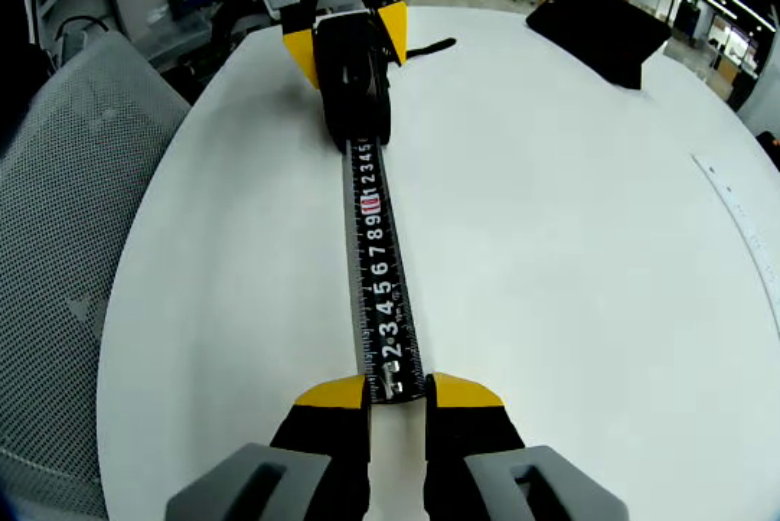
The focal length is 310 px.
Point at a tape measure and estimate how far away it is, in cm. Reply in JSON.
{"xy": [385, 328], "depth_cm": 12.9}
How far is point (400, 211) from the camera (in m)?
0.175
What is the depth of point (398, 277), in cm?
14.4
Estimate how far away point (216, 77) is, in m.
0.318
